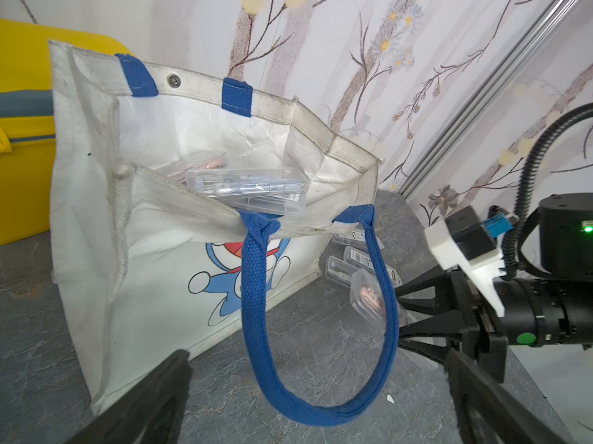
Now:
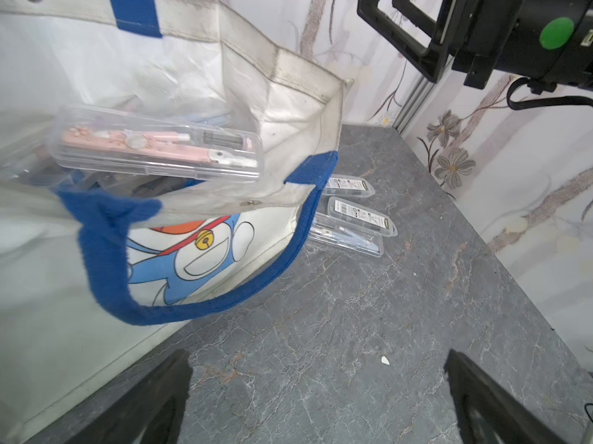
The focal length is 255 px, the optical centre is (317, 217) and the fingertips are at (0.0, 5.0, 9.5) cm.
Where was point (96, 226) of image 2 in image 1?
[256, 234]
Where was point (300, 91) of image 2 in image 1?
[345, 163]
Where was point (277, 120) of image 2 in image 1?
[323, 180]
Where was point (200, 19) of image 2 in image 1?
[282, 110]
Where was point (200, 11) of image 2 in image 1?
[283, 105]
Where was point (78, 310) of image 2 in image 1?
[173, 303]
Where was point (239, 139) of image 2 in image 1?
[304, 190]
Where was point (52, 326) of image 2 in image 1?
[156, 311]
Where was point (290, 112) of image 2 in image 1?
[334, 176]
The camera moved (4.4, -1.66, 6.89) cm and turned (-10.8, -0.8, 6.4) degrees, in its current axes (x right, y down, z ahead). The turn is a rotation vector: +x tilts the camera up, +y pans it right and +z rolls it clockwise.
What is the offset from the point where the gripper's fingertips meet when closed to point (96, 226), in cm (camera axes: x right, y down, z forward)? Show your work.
Same point in image 1: (256, 234)
Lens distortion: small
Without the rotation = (256, 234) rotated by (10.8, 0.8, -6.4) degrees = (259, 192)
Shift in x = 259 − 96 = 163 px
Pixels from centre = 259 − 317 = -58 px
Depth = (focal length × move right − pixels from centre × move ahead) ÷ shift = (255 × 4.4 − (-58) × 6.89) ÷ 163 = (1122 − (-399.62)) ÷ 163 = 1521.62 ÷ 163 = 9.3 cm
Right of the camera = (x − centre x) × depth ÷ focal length = (96 − 317) × 9.3 ÷ 255 = -8.1 cm
Down from the camera = (y − centre y) × depth ÷ focal length = (226 − 217) × 9.3 ÷ 255 = 0.3 cm
Offset = (right, down, depth) − fingertips = (-8.1, 0.3, 9.3) − (0.0, 5.0, 9.5) = (-8.1, -4.7, -0.2) cm
Would closing now pinch that exact spot? no
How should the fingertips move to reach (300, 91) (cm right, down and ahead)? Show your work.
Same point in image 1: (345, 163)
Lens distortion: small
Without the rotation = (345, 163) rotated by (10.8, 0.8, -6.4) degrees = (341, 107)
Shift in x = 341 − 300 = 41 px
Pixels from centre = 341 − 317 = 24 px
Depth = (focal length × move right − pixels from centre × move ahead) ÷ shift = (255 × 4.4 − 24 × 6.89) ÷ 41 = (1122 − 165.36) ÷ 41 = 956.64 ÷ 41 = 23.3 cm
Right of the camera ≈ -1.6 cm
Down from the camera ≈ -10.8 cm
Offset = (right, down, depth) − fingertips = (-1.6, -10.8, 23.3) − (0.0, 5.0, 9.5) = (-1.6, -15.8, 13.8) cm
Would closing now pinch that exact spot? no
